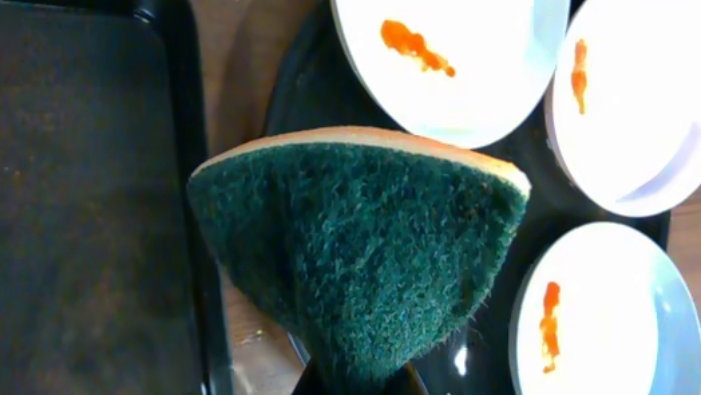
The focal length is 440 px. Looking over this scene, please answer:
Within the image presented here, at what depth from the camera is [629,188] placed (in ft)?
1.168

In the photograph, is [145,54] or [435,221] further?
[145,54]

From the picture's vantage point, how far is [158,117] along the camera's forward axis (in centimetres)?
20.9

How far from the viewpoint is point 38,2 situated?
0.187 metres

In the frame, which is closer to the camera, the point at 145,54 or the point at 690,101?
the point at 145,54

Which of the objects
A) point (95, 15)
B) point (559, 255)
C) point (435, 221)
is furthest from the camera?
point (559, 255)

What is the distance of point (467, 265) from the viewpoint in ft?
0.241

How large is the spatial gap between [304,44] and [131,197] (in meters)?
0.112

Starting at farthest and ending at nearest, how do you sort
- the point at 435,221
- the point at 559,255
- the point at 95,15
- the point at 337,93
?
the point at 559,255 → the point at 337,93 → the point at 95,15 → the point at 435,221

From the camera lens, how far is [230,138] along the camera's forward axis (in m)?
0.226

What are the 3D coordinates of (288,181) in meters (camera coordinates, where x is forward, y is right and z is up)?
(0.070, -0.010, 0.003)

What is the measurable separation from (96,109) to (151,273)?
7.9cm

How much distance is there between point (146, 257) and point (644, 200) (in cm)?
37.4

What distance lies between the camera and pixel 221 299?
20.7 centimetres

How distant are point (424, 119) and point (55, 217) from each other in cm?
19.5

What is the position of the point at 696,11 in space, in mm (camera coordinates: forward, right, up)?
(337, 275, 148)

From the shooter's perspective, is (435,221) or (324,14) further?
(324,14)

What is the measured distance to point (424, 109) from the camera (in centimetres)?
26.3

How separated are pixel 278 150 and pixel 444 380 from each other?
0.259 metres

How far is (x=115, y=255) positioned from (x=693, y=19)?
444 millimetres

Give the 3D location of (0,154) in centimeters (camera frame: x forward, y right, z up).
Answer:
(18.3, -14.5, 1.8)

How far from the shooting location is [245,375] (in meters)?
0.226

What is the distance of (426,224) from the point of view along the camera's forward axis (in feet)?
0.230
